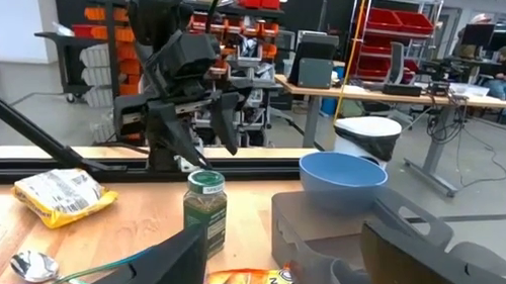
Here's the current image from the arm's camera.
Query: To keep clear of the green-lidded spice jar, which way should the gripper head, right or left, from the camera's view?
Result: right
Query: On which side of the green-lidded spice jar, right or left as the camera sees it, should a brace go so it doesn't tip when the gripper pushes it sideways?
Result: left
